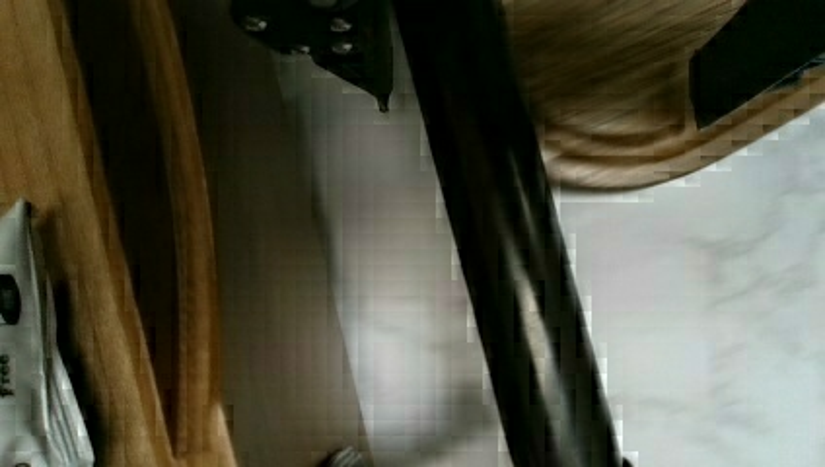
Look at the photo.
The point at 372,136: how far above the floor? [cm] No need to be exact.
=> 0 cm
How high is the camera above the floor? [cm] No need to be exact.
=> 20 cm
